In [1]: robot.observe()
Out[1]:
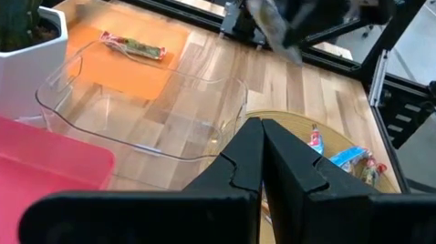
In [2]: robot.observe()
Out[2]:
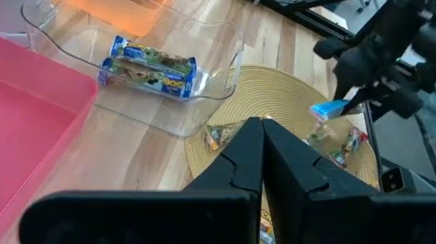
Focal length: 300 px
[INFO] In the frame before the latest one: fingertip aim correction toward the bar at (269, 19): 2.6 cm right / 0.6 cm up.
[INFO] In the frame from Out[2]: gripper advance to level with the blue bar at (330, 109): 36.2 cm.
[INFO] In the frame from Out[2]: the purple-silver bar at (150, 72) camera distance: 43.8 cm.
